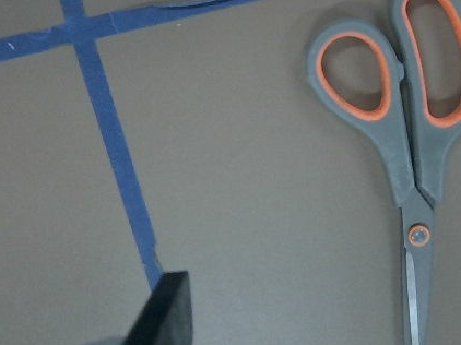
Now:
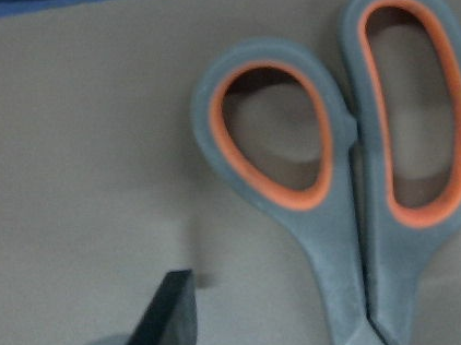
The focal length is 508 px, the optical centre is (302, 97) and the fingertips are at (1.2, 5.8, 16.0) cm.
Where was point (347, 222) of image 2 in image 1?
[401, 126]
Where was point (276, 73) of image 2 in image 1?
[353, 40]
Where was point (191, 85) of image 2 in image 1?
[302, 51]
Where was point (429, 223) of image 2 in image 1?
[451, 124]
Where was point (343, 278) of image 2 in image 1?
[399, 161]
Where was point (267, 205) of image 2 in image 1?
[351, 120]
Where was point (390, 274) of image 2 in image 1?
[428, 157]
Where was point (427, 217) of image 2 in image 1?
[450, 121]
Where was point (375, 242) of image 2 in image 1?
[418, 138]
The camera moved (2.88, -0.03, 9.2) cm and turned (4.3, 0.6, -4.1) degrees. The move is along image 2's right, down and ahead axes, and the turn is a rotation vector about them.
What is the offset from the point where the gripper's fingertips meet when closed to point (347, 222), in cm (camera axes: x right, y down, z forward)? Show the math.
Same point in image 1: (401, 126)
Lens distortion: small
With the camera's turn undone = (401, 126) rotated by (-4.3, -0.6, 4.1) degrees = (393, 171)
Shift in y = 171 - 222 = -51 px
Pixels from centre = 171 - 97 = 74 px
Depth = (focal length * move down - pixels from centre * move ahead) / shift = (508 * (-0.03) - 74 * 9.2) / (-51) = (-15.24 - 680.8) / (-51) = -696.04 / (-51) = 13.6 cm
Right of the camera = (x - centre x) * depth / focal length = (347 - 302) * 13.6 / 508 = 1.2 cm
Down from the camera = (y - centre y) * depth / focal length = (222 - 97) * 13.6 / 508 = 3.3 cm
Offset = (right, down, depth) - fingertips = (1.2, 3.3, 13.6) - (1.2, 5.8, 16.0) = (0.0, -2.5, -2.4) cm
Would the fingertips close on that exact spot? no
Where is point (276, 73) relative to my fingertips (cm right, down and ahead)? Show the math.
Same point in image 1: (353, 40)
Lens distortion: small
With the camera's turn undone = (353, 40) rotated by (-4.3, -0.6, 4.1) degrees = (350, 82)
Shift in x = 350 - 276 = 74 px
Pixels from centre = 350 - 302 = 48 px
Depth = (focal length * move right - pixels from centre * move ahead) / shift = (508 * 2.88 - 48 * 9.2) / 74 = (1463.04 - 441.6) / 74 = 1021.44 / 74 = 13.8 cm
Right of the camera = (x - centre x) * depth / focal length = (276 - 302) * 13.8 / 508 = -0.7 cm
Down from the camera = (y - centre y) * depth / focal length = (73 - 97) * 13.8 / 508 = -0.7 cm
Offset = (right, down, depth) - fingertips = (-0.7, -0.7, 13.8) - (1.2, 5.8, 16.0) = (-1.9, -6.5, -2.2) cm
Would the fingertips close on that exact spot? no
